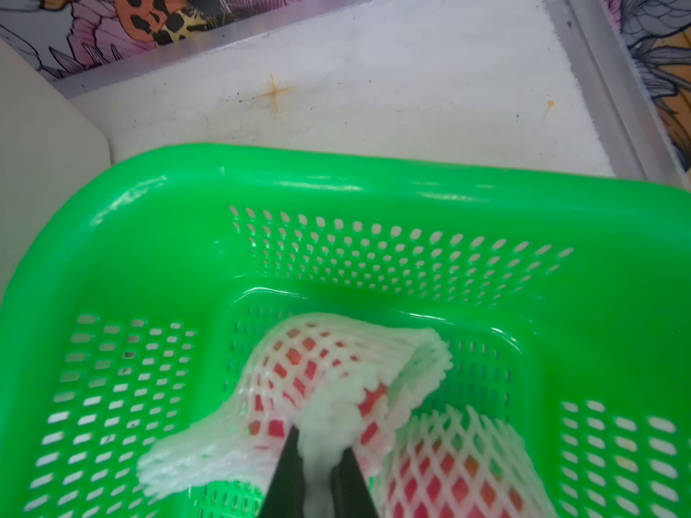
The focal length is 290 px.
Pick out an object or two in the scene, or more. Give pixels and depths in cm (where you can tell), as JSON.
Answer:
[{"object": "apple", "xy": [291, 358]}, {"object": "green basket", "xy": [179, 188], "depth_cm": 10.8}]

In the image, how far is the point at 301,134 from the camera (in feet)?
0.693

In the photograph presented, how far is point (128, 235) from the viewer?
111mm

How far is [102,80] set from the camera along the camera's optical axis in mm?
234

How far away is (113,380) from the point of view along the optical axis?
126 mm

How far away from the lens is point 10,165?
0.130 metres

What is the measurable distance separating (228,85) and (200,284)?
15.5cm

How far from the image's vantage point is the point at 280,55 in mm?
227

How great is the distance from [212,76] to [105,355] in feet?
0.672

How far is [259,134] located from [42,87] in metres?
0.131

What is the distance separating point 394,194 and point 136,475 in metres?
0.181

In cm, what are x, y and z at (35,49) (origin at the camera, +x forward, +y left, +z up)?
(22.5, 26.1, 16.5)

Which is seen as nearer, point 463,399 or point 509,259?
point 509,259

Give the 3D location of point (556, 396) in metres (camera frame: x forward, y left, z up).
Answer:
(0.161, -0.109, -0.068)

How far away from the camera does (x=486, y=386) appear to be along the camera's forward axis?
0.171 metres

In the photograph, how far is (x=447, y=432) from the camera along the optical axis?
0.130m

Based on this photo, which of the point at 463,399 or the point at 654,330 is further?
the point at 463,399

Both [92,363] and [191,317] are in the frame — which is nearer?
[92,363]
